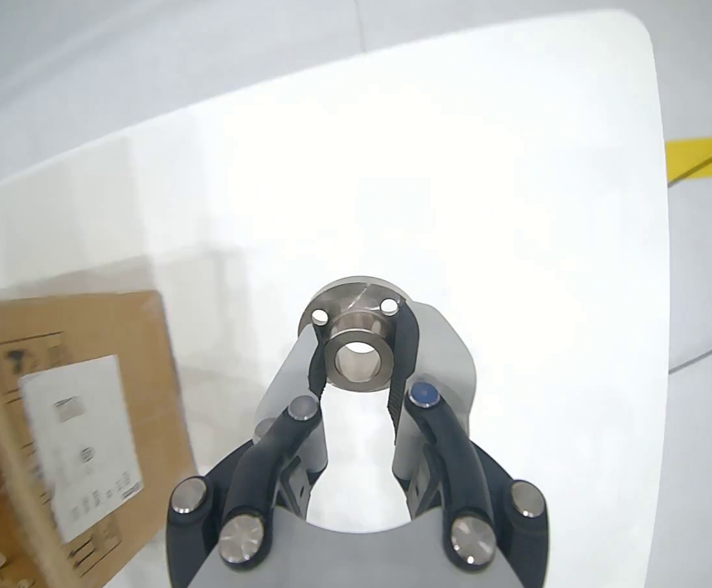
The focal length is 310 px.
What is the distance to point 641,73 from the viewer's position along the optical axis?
21.7cm

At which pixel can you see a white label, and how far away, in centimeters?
(81, 435), 23.1 centimeters

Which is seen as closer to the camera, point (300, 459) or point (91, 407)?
point (300, 459)

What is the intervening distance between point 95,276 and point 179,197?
139 mm

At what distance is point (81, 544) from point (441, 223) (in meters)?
0.38

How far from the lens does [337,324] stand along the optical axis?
0.407 ft

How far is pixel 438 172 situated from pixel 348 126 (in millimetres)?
86

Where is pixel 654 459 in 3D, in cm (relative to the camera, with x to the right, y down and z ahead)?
(26.4, 14.7, 24.2)

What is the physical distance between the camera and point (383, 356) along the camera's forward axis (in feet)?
0.42

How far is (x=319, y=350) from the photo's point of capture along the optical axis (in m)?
0.11

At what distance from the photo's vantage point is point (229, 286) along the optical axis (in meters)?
0.31

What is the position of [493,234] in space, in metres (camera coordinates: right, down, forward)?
(0.113, -0.047, 0.254)

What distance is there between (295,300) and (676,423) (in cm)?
109.5

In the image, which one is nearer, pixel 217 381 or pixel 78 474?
pixel 78 474

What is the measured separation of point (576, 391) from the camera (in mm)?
252

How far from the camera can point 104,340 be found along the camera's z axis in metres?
0.26

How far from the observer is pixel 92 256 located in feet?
1.12

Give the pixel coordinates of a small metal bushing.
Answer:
(354, 308)

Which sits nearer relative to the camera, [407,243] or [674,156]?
[407,243]
